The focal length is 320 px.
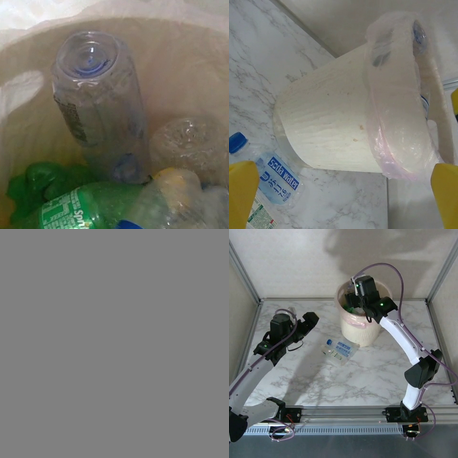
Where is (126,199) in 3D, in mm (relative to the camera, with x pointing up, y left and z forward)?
(-53, -8, 203)

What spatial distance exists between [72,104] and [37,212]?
0.076m

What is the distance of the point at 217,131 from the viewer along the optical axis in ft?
0.853

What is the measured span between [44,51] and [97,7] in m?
0.044

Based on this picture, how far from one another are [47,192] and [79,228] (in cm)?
6.9

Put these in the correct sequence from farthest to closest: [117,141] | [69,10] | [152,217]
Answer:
[69,10]
[117,141]
[152,217]

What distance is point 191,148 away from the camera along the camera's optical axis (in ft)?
0.823

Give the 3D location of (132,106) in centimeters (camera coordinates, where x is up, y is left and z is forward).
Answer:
(0.5, -1.1, 20.5)

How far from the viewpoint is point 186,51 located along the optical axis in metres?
0.222

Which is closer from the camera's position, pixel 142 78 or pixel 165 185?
pixel 165 185

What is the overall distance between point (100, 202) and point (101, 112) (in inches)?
2.20

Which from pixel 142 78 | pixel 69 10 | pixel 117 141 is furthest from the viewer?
pixel 69 10

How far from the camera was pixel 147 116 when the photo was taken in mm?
280

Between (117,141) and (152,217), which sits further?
(117,141)

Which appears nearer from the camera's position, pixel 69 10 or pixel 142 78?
pixel 142 78

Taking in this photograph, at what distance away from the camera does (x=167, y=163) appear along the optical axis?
0.250 m

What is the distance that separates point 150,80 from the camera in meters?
0.247

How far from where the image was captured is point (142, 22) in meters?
0.204

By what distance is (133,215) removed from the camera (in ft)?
0.573

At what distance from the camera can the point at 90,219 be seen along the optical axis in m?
0.189

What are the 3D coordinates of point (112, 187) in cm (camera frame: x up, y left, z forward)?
(-4.8, 0.1, 21.3)

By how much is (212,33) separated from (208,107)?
0.217 ft

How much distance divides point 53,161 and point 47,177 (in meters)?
0.020
